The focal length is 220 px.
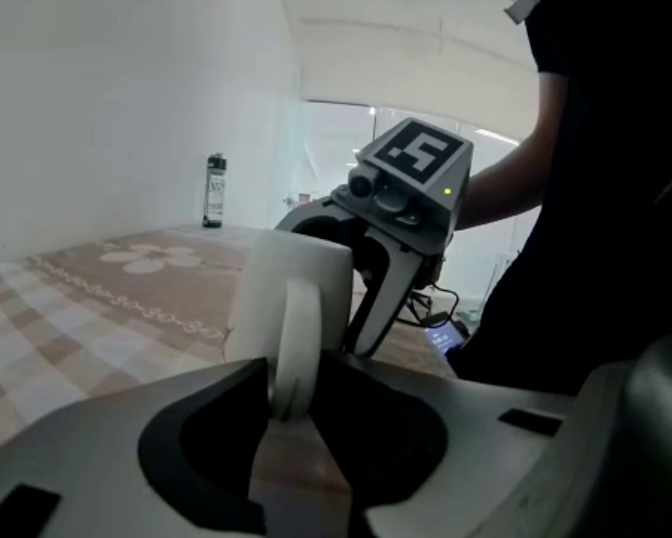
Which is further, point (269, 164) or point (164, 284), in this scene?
point (269, 164)

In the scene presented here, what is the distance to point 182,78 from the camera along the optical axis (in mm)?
433

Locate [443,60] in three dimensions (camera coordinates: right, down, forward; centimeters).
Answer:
(149.4, -252.3, 205.9)

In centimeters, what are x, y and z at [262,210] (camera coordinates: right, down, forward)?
(-51.6, -41.5, 148.8)

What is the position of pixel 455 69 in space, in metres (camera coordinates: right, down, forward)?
(1.662, -2.445, 2.120)

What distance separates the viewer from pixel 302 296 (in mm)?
96

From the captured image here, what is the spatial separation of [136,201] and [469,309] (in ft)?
12.332

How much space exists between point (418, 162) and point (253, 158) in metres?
1.278

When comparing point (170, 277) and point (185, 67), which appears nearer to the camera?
point (170, 277)

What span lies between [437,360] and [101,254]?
52.1cm

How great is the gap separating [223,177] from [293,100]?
175.8 cm

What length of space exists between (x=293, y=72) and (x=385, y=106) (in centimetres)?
127.3

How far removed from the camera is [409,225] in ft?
0.541

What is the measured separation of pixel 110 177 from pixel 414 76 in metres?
3.225

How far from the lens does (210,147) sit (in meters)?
0.701

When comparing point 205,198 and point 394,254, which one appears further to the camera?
point 205,198

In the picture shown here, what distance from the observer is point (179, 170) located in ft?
1.841

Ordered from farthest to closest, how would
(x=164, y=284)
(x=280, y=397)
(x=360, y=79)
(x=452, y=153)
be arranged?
(x=360, y=79) > (x=164, y=284) > (x=452, y=153) > (x=280, y=397)

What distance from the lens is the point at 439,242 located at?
161 millimetres

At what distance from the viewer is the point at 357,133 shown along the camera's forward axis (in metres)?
2.672

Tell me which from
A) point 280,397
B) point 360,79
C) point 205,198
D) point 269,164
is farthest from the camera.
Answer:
point 360,79

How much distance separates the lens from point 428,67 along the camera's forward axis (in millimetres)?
2119

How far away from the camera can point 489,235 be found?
3.011 meters
